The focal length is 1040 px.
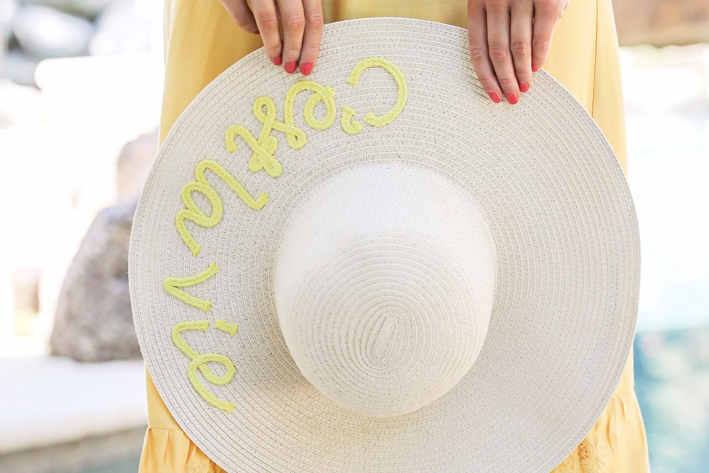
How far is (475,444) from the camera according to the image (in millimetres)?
913

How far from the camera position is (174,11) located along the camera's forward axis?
0.94 meters

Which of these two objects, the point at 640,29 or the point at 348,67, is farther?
the point at 640,29

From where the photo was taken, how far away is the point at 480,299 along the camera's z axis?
32.7 inches

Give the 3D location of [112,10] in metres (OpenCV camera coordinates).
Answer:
(-1.90, -1.78, 8.51)

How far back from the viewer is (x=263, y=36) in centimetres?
84

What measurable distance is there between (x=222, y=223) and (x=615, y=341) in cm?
35

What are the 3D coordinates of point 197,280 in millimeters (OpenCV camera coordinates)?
(-133, 38, 900)

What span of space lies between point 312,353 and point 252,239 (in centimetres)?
13

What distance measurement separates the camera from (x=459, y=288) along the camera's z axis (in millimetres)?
813

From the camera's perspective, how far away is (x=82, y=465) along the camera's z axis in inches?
107

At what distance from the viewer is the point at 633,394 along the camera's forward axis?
3.14 feet

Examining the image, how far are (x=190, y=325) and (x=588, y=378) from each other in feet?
1.14

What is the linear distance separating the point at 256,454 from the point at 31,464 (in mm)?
1921

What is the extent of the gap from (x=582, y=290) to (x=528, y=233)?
0.23 feet

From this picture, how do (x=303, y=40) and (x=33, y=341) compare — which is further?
(x=33, y=341)

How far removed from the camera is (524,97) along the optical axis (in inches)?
34.0

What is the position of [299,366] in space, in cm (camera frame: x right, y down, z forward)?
(-4, 11, 85)

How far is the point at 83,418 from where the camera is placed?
2721mm

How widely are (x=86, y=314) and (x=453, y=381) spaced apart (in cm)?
244
